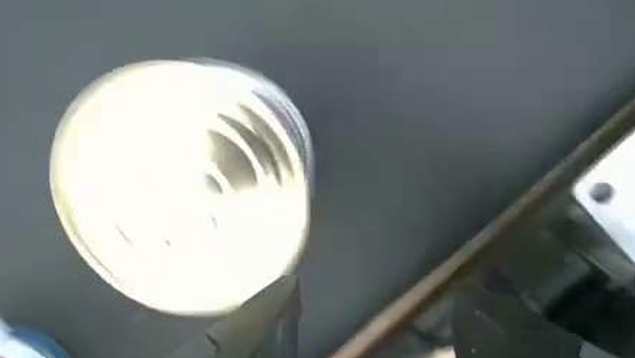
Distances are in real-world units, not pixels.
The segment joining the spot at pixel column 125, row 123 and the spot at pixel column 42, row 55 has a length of 10 cm.
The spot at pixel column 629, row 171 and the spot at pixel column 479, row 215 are 7 cm apart.
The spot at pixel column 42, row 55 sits 23 cm from the camera.
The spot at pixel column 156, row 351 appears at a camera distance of 26 cm.
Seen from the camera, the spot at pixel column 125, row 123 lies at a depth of 16 cm.
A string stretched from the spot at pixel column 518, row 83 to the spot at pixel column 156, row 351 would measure 23 cm.
